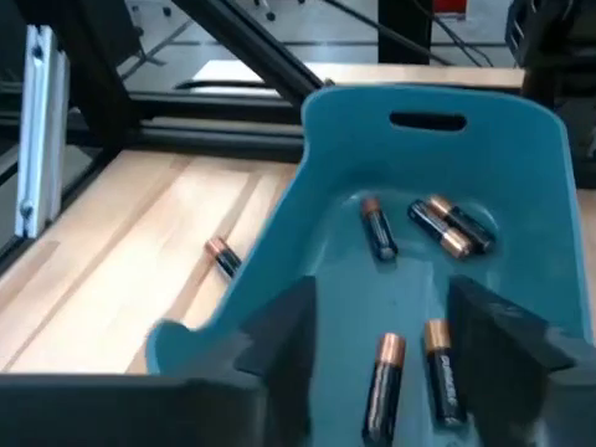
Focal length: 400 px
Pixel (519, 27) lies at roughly 0.23 m from the camera.
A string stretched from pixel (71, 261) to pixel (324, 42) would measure 2.42 m.
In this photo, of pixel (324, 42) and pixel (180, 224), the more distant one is pixel (324, 42).
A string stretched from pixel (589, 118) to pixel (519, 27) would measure 0.07 m.
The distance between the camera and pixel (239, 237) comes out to 0.28 m.
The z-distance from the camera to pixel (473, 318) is 0.08 m.
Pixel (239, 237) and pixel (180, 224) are 0.05 m apart.
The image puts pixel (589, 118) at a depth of 0.24 m.
